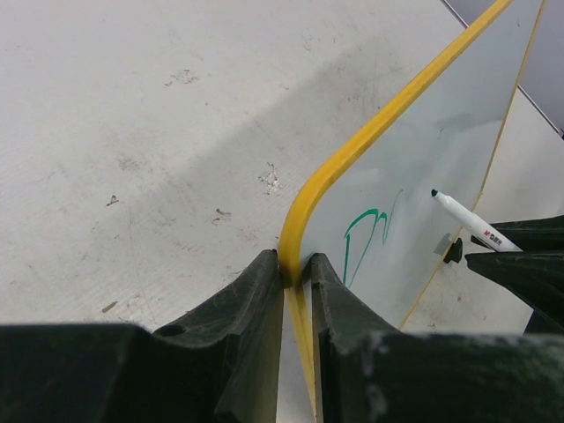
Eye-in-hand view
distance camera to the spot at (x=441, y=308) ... 0.426 metres
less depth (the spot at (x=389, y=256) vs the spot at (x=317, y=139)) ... the spot at (x=389, y=256)
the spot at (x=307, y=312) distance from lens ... 0.153 metres
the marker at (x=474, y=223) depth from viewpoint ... 0.211 metres
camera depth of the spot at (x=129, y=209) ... 0.346 metres
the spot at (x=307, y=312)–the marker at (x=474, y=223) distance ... 0.120 metres
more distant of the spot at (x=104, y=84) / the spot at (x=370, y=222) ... the spot at (x=104, y=84)
